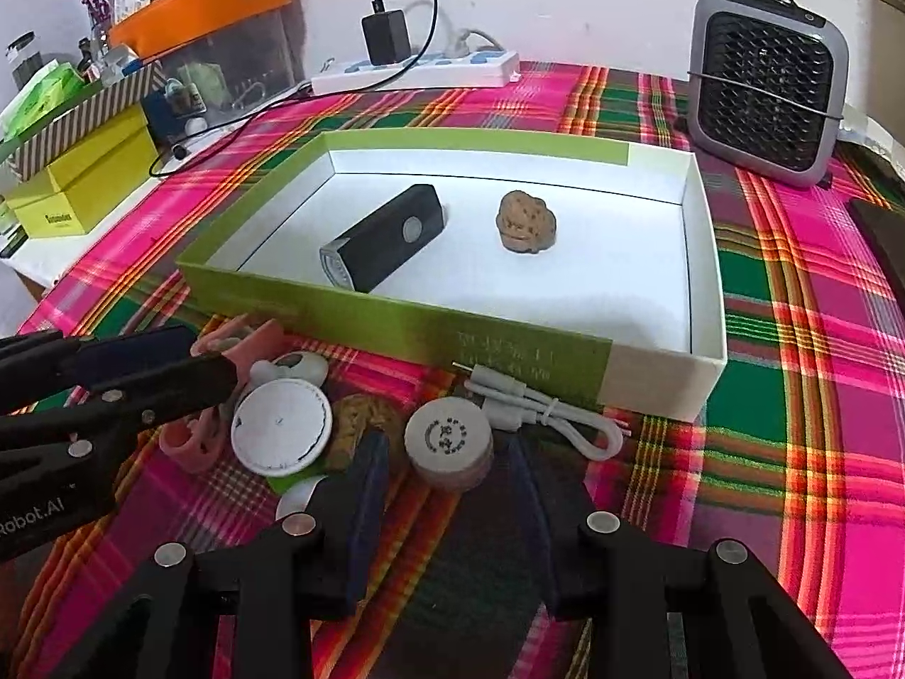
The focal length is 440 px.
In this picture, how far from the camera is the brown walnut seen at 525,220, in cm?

19.1

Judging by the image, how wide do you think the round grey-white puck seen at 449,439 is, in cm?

2.6

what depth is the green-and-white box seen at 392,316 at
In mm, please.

152

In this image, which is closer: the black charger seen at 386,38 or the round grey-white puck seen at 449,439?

round grey-white puck

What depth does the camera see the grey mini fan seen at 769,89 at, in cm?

19.8

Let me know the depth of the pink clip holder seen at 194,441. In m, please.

0.142

